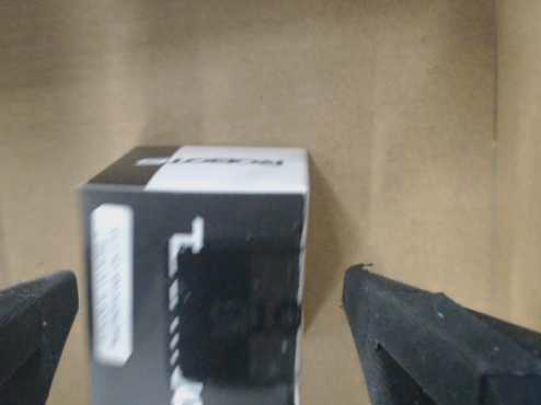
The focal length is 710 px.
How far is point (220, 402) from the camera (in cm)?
15.4
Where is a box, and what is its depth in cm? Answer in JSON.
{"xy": [194, 229], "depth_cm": 14.4}
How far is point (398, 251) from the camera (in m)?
0.20
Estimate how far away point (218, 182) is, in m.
0.15
